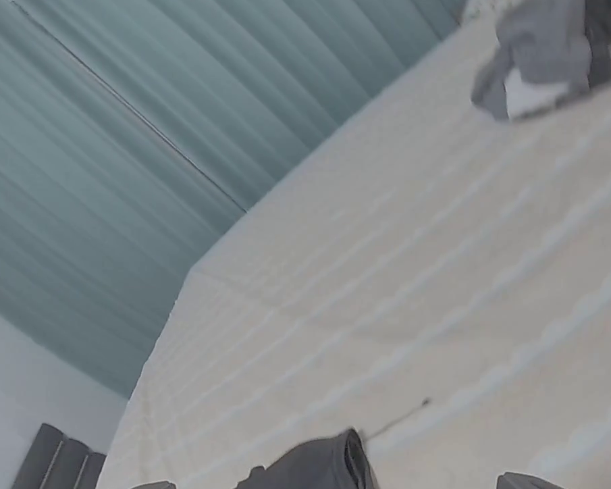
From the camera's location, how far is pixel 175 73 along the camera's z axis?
4.778 ft

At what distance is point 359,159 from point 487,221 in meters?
0.51

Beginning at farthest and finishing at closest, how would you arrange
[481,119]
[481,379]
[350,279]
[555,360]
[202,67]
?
[202,67], [481,119], [350,279], [481,379], [555,360]

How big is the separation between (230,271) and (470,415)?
0.84m

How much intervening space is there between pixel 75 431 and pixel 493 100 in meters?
2.54

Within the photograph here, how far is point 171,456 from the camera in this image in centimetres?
48.3

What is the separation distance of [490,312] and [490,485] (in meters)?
0.14

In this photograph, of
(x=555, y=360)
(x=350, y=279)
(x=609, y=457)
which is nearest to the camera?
(x=609, y=457)

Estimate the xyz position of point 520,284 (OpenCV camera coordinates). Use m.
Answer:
(0.181, 0.028, 0.262)

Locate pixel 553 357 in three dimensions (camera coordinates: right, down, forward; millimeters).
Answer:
(171, 72, 198)

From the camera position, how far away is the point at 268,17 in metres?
1.39

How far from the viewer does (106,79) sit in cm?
143.1

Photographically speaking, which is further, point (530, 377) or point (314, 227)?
point (314, 227)

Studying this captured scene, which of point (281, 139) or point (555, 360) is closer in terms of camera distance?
point (555, 360)

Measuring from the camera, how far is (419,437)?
230mm

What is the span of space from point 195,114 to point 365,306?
1.43 meters

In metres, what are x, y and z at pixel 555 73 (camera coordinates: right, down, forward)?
(0.299, -0.224, 0.358)

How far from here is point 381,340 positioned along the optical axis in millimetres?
341

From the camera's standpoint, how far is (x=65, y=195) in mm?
1618

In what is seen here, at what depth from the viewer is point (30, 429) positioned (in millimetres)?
1669

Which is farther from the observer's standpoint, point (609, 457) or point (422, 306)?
point (422, 306)

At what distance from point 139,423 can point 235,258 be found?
52.8 centimetres

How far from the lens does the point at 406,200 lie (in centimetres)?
50.9
